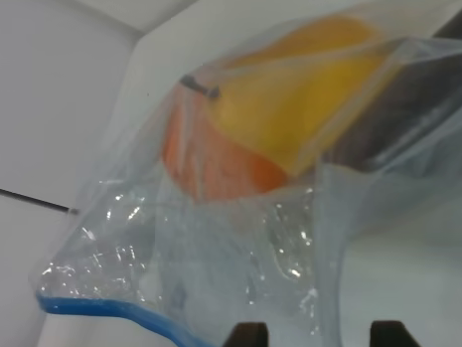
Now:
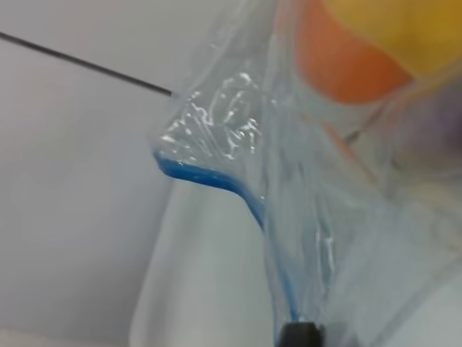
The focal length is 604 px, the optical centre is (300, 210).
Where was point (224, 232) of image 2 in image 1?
[113, 337]
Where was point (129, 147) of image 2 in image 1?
[6, 265]
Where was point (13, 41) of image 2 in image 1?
out of view
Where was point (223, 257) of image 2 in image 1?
out of view
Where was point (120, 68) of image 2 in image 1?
out of view
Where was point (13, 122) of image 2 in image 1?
out of view
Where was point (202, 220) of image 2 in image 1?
[88, 330]
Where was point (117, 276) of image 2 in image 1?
out of view
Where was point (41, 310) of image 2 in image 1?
out of view
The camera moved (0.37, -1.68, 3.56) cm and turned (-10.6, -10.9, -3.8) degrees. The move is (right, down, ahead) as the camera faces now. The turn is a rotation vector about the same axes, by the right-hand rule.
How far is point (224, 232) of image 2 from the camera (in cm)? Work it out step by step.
Match in image 1: (113, 337)
Lens distortion: small
Corrected for the turn = (113, 337) rotated by (10.6, 10.9, 3.8) degrees = (232, 212)
Shift in y = 212 − 232 = -20 px
Pixels from centre = 212 − 210 = 2 px
Depth = (focal length × move down − pixels from centre × move ahead) / shift = (604 × (-1.68) − 2 × 3.56) / (-20) = (-1014.72 − 7.12) / (-20) = -1021.84 / (-20) = 51.1 cm
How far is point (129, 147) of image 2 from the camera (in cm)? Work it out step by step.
Match in image 1: (6, 265)
Lens distortion: small
Corrected for the turn = (6, 265) rotated by (10.6, 10.9, 3.8) degrees = (138, 138)
Shift in x = 138 − 129 = 9 px, too small to triangulate
Estimated depth ≈ 76.9 cm
